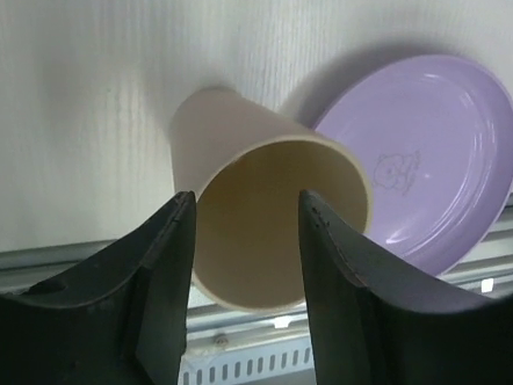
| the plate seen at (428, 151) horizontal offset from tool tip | right 14.7 cm |
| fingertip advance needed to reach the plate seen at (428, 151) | 14.6 cm |
